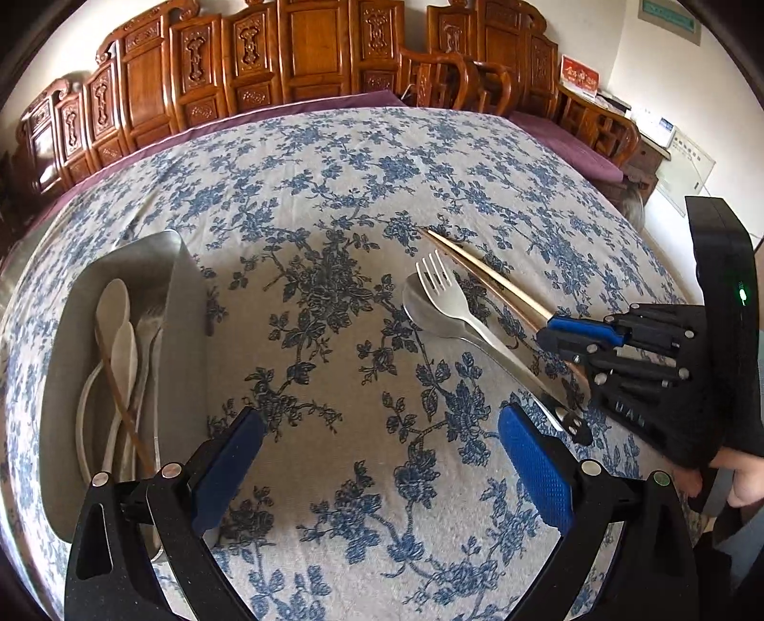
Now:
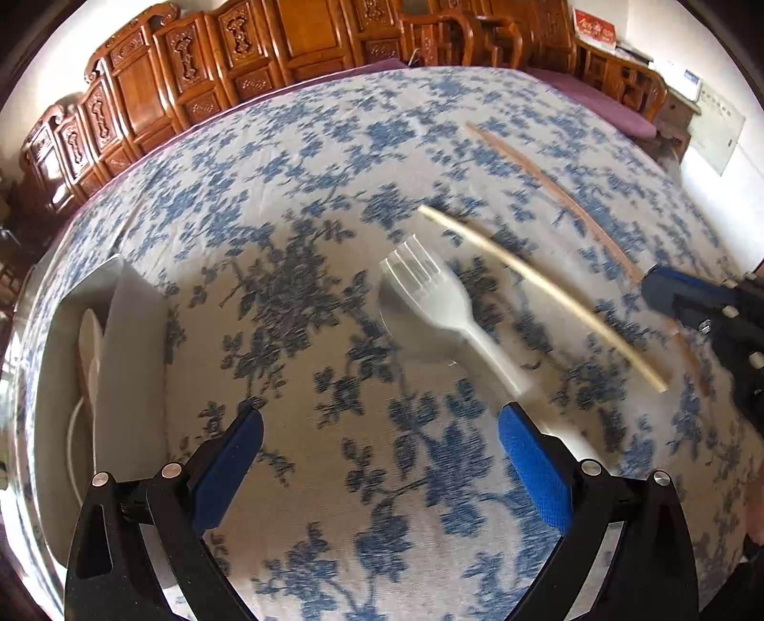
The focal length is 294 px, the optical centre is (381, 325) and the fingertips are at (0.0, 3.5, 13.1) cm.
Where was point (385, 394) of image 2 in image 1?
[412, 360]
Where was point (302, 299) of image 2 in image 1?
[341, 290]
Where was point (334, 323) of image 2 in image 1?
[369, 309]
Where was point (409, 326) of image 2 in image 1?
[426, 315]
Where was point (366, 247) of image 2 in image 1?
[389, 257]
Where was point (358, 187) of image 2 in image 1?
[378, 210]
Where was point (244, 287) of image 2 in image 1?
[287, 277]
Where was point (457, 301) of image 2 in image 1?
[460, 301]
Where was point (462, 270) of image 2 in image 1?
[461, 280]
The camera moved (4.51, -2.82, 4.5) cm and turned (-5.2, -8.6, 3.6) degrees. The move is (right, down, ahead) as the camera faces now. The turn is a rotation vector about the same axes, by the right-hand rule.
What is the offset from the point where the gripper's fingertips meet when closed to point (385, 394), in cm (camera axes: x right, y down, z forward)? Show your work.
Same point in image 1: (412, 360)
Lens distortion: small
With the camera's turn undone = (412, 360) rotated by (5.2, 8.6, -3.6) degrees = (459, 330)
Shift in x = 459 - 385 = 74 px
Pixels from centre = 459 - 381 = 78 px
Depth = (focal length * move right - pixels from centre * move ahead) / shift = (294 * 4.51 - 78 * 4.5) / 74 = (1325.94 - 351) / 74 = 974.94 / 74 = 13.2 cm
Right of the camera = (x - centre x) * depth / focal length = (385 - 381) * 13.2 / 294 = 0.2 cm
Down from the camera = (y - centre y) * depth / focal length = (394 - 325) * 13.2 / 294 = 3.1 cm
From the fingertips = (right, down, depth) - fingertips = (0.2, 3.1, 13.2) - (0.0, 3.5, 13.1) = (0.2, -0.4, 0.1) cm
Is that point where the fingertips would close? yes
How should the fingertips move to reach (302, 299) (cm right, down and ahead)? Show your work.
Same point in image 1: (341, 290)
Lens distortion: small
With the camera's turn undone = (341, 290) rotated by (5.2, 8.6, -3.6) degrees = (382, 264)
Shift in x = 382 - 302 = 80 px
Pixels from centre = 382 - 381 = 1 px
Depth = (focal length * move right - pixels from centre * move ahead) / shift = (294 * 4.51 - 1 * 4.5) / 80 = (1325.94 - 4.5) / 80 = 1321.44 / 80 = 16.5 cm
Right of the camera = (x - centre x) * depth / focal length = (302 - 381) * 16.5 / 294 = -4.4 cm
Down from the camera = (y - centre y) * depth / focal length = (299 - 325) * 16.5 / 294 = -1.5 cm
From the fingertips = (right, down, depth) - fingertips = (-4.4, -1.5, 16.5) - (0.0, 3.5, 13.1) = (-4.4, -5.0, 3.4) cm
Is that point where the fingertips would close? no
